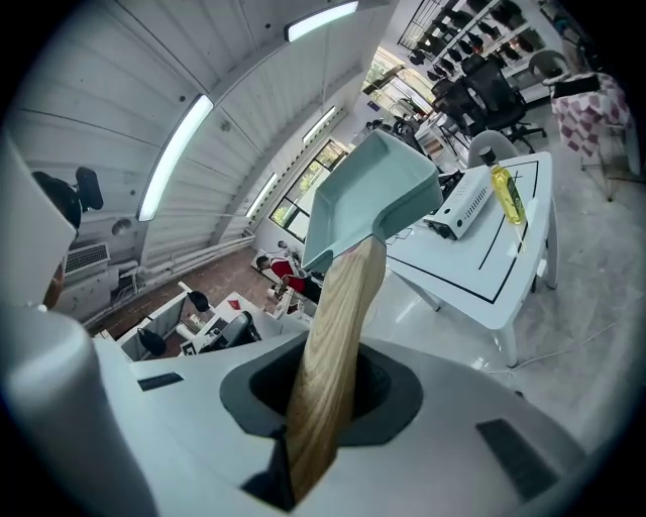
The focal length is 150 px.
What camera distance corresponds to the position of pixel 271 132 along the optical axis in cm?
234.9

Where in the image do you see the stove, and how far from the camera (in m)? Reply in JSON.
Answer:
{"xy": [459, 212], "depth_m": 0.356}

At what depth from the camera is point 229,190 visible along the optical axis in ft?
8.496

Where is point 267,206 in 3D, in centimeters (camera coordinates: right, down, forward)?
(-173.3, -163.5, 443.7)

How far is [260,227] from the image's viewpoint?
460.8cm

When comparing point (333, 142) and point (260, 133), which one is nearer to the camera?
point (260, 133)

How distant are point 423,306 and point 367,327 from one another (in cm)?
68.5

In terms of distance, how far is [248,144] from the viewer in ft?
6.928

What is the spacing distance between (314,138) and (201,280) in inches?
189.69

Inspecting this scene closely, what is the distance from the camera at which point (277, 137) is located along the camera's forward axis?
104.18 inches

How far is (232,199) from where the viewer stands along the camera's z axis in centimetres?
291.6

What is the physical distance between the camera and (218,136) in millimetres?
1454

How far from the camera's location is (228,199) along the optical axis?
9.096 feet

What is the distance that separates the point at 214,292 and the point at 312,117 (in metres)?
4.213

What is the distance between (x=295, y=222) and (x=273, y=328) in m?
3.436

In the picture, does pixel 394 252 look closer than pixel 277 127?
Yes

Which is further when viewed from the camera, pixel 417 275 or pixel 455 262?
pixel 417 275

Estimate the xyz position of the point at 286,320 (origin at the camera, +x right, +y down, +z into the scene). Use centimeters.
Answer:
(-60.6, 96.9, 231.0)

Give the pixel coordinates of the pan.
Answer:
(368, 201)
